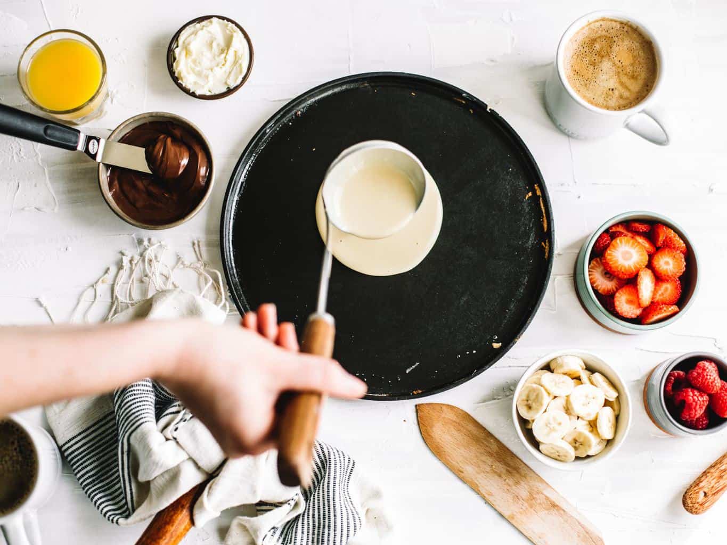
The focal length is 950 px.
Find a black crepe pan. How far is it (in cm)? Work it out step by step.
Position in the image: (450, 278)
Opposite edges: (249, 141), (534, 313)
Size in the image = √((534 - 249)² + (313 - 141)²) = 333 px
True size ≈ 28.7 cm
Depth = focal length · true size / size in the image = 950 · 28.7 / 333 = 81.9 cm
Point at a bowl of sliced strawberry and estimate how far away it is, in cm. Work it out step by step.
Position in the image: (637, 272)
Opposite edges: (587, 310), (687, 236)
Size in the image = √((687 - 587)² + (310 - 236)²) = 124 px
True size ≈ 10.5 cm
Depth = focal length · true size / size in the image = 950 · 10.5 / 124 = 80.4 cm
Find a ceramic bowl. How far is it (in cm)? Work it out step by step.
Position in the image: (591, 295)
Opposite edges: (578, 296), (695, 254)
Size in the image = √((695 - 578)² + (296 - 254)²) = 124 px
True size ≈ 10.5 cm
Depth = focal length · true size / size in the image = 950 · 10.5 / 124 = 80.4 cm
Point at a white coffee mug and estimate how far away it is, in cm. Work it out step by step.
Position in the image: (596, 116)
Opposite edges: (555, 57), (666, 144)
Size in the image = √((666 - 555)² + (144 - 57)²) = 141 px
True size ≈ 11.8 cm
Depth = focal length · true size / size in the image = 950 · 11.8 / 141 = 79.5 cm
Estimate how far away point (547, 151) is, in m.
0.836
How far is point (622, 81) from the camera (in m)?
0.793
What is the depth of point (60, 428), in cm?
81.0
